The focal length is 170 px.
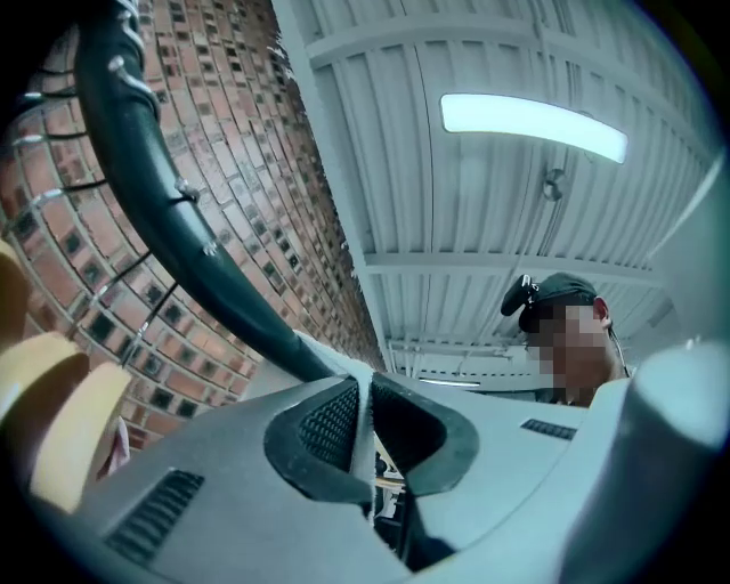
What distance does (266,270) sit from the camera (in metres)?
0.542

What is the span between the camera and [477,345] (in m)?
2.460

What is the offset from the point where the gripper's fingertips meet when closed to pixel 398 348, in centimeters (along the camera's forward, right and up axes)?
(250.6, 53.7, -87.4)

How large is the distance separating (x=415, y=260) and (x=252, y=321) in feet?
5.192

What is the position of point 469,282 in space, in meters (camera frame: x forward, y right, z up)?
(1.721, 1.151, 0.082)

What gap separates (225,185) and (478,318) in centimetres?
271.3

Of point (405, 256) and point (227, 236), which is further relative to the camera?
point (405, 256)

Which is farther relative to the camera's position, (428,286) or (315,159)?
(428,286)

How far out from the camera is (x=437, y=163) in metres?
1.013

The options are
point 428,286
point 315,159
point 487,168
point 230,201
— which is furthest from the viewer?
point 428,286

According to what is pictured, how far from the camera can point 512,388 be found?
3.348 metres

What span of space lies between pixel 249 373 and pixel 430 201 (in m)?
1.525

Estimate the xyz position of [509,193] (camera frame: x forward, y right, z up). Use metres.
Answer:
(0.981, 1.102, 0.734)

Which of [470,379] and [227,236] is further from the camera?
[470,379]

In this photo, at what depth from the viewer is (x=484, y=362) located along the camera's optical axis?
312.5cm

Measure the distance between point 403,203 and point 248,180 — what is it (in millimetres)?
1174

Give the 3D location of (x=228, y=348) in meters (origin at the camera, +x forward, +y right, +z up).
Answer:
(0.405, -0.385, -0.168)

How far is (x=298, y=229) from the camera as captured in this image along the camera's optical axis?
0.685m

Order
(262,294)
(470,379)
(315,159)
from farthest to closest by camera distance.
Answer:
(470,379) → (315,159) → (262,294)

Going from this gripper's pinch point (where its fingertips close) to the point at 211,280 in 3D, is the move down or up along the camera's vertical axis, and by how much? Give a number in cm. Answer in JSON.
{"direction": "up", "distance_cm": 5.7}

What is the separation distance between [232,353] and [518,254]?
82.06 inches

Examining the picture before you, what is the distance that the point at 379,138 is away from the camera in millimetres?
982

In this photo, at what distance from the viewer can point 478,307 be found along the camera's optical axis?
6.408ft

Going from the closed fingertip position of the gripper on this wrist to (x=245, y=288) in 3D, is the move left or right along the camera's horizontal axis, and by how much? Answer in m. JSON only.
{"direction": "left", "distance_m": 0.062}

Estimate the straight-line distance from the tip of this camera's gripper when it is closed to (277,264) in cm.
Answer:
59.8

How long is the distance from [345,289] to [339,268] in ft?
0.525

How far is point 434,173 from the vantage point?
1.073m
